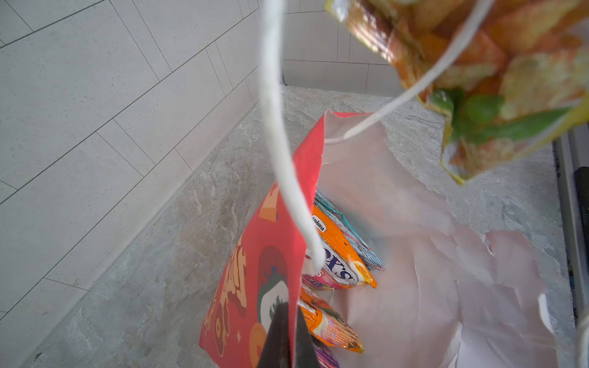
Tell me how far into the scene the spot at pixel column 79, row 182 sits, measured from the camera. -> 396 millimeters from the camera.
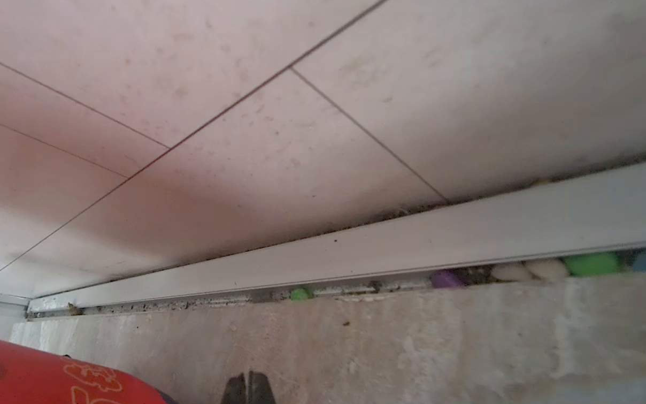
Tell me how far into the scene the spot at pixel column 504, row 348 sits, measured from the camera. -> 111 millimeters from the camera.
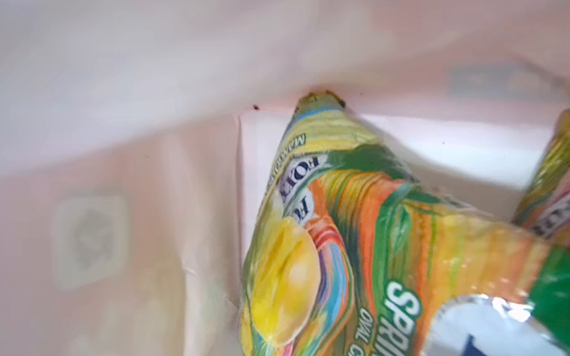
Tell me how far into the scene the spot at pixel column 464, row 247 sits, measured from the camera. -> 115 millimeters from the camera.
